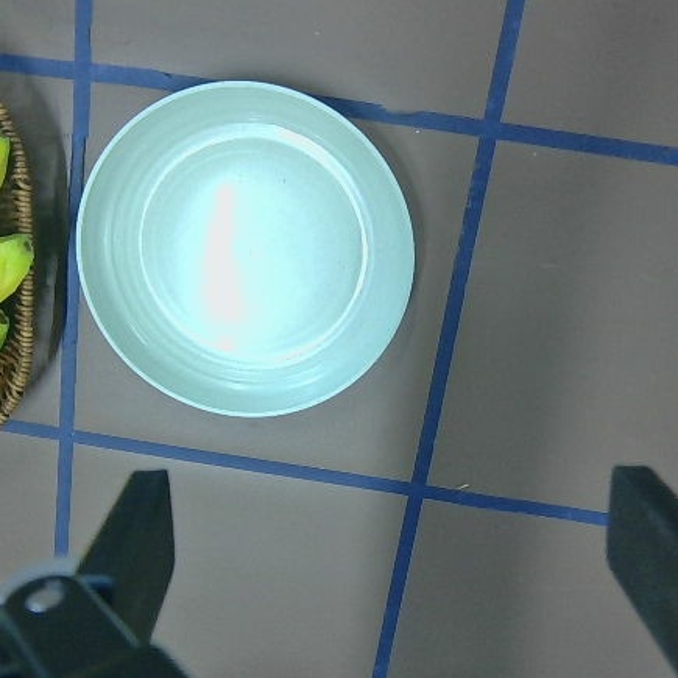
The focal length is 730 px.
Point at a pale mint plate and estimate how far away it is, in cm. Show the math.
Location: (247, 242)
Opposite edges: (77, 248), (413, 248)
Size in the image = 413 - 77 = 336 px
Real size ≈ 19.5 cm
Depth = focal length * real size / size in the image = 730 * 19.5 / 336 = 42.4 cm
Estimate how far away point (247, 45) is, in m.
0.41
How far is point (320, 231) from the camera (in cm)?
43.2
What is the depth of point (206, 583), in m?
0.52
